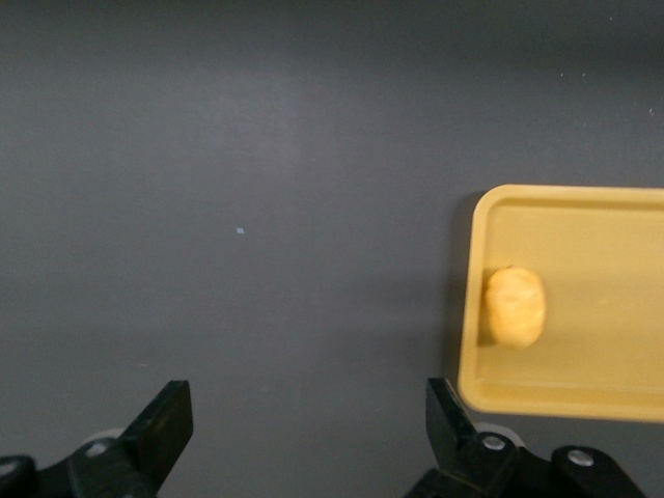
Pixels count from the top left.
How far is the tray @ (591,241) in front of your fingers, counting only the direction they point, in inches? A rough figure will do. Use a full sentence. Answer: In the pointing direction, the distance still to close between the jaws and the tray @ (591,241) is 12 in.
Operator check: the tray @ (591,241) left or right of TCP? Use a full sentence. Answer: With respect to the fingers, the tray @ (591,241) is located on the right.
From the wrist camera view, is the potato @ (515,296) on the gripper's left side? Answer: Nope
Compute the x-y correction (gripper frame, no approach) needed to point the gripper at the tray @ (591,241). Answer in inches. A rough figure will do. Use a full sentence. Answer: Aligning the claw with the tray @ (591,241) in the end effector's frame takes 12 in right and 2 in up.
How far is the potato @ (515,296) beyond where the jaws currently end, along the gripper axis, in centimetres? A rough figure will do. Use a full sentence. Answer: Ignoring sideways offset, the potato @ (515,296) is ahead of the fingertips along the approach axis by 27 cm.
